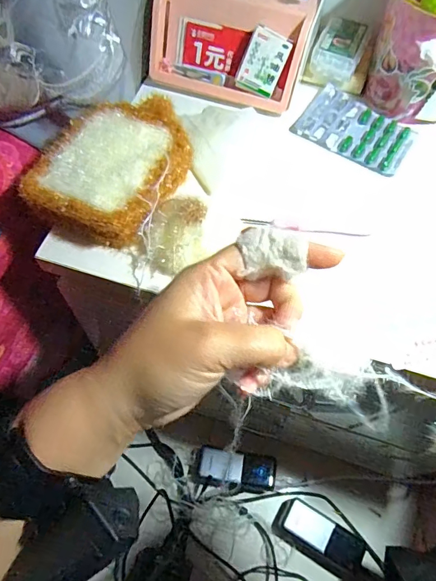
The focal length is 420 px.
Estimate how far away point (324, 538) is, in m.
0.65
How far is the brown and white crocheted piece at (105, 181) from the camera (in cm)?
39.1
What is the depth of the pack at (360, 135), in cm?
46.1
